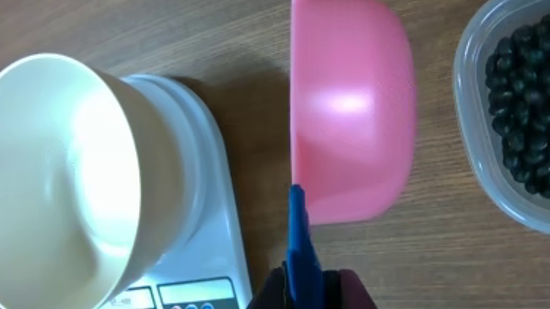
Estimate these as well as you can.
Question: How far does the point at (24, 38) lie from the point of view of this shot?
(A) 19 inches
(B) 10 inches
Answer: A

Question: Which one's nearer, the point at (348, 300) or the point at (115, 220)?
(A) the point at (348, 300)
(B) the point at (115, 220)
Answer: A

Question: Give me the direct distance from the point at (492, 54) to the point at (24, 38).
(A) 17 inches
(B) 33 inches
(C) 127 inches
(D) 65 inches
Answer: A

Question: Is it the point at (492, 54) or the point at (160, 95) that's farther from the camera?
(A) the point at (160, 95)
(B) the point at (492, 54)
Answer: A

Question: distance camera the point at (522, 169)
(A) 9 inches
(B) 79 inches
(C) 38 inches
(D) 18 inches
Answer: A

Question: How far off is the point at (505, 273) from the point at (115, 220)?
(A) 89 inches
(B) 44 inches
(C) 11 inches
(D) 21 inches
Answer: C

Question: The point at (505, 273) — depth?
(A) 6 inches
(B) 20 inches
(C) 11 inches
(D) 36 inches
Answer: C

